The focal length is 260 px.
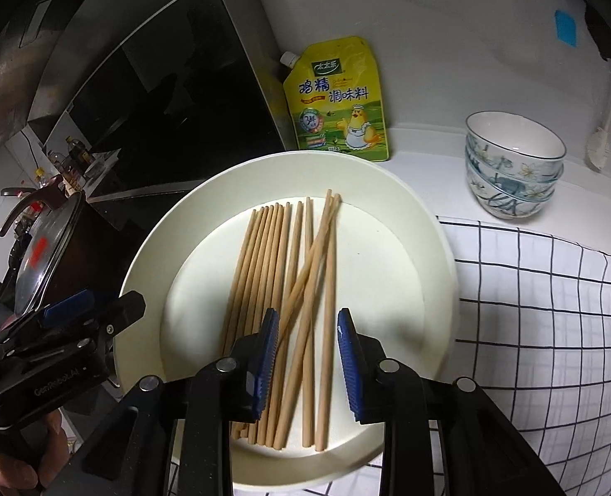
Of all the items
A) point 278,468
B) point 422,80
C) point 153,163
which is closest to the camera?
point 278,468

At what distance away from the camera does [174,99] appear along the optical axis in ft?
0.893

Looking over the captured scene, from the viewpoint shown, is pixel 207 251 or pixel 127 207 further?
pixel 127 207

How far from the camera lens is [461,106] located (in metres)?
0.245

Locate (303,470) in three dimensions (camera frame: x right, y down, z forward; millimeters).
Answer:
(-1, 132, 108)

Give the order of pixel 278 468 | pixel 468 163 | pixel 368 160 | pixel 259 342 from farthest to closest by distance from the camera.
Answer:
1. pixel 368 160
2. pixel 468 163
3. pixel 278 468
4. pixel 259 342

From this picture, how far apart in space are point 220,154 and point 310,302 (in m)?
0.261

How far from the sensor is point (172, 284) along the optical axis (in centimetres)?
26.5

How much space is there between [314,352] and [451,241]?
0.166 metres

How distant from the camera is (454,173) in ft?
0.933

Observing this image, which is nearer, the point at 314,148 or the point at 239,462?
the point at 239,462

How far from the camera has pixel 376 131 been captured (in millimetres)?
301

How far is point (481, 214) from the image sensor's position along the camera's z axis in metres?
0.240

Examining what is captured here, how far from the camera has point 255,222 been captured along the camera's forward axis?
27.9cm

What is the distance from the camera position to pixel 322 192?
0.877ft

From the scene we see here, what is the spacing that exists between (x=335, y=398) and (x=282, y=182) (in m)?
0.217

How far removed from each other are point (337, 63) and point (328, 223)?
0.679ft

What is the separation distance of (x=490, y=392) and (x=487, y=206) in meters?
0.189

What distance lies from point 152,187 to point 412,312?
0.534 meters

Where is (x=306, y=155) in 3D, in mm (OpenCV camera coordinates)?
(1, -92, 243)

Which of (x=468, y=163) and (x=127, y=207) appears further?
(x=127, y=207)

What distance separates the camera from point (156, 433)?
0.046 metres

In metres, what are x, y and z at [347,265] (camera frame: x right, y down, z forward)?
(0.037, 0.015, 0.222)
